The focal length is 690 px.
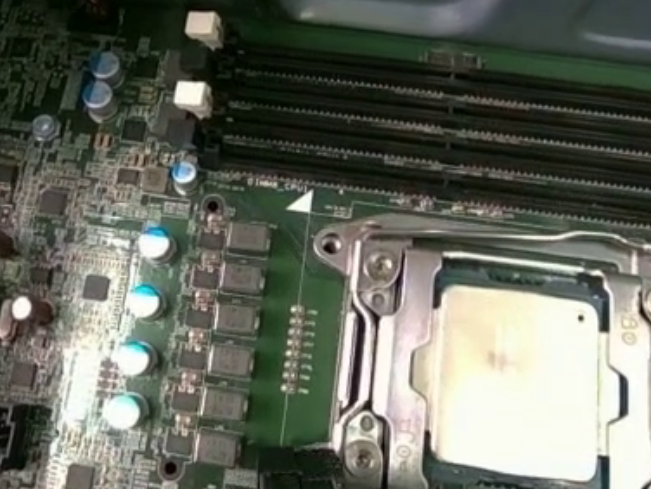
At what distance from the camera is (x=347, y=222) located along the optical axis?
0.597 ft

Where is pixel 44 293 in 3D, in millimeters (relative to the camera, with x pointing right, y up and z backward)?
(-73, -13, -172)

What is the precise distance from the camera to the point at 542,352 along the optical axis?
17.2 centimetres

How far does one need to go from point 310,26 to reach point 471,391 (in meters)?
0.106

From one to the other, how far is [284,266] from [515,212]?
0.062 m

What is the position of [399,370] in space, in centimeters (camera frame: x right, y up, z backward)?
(1.7, -3.0, -17.0)

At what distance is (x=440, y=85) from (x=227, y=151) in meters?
0.061

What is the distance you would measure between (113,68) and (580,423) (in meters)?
0.146

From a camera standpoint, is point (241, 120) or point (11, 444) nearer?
point (11, 444)

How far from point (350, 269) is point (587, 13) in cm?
9.1

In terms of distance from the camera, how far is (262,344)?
175 mm

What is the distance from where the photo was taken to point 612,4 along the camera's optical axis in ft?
0.577

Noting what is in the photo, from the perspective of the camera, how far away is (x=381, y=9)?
191 mm

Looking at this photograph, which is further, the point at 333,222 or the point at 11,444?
the point at 333,222

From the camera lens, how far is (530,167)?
0.616 feet

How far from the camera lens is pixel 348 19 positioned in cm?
19.4

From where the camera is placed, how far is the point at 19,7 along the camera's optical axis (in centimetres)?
18.7

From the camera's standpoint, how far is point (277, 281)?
7.01 inches

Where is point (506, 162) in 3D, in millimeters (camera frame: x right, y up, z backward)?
(48, 22, -188)

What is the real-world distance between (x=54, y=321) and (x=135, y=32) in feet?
0.276
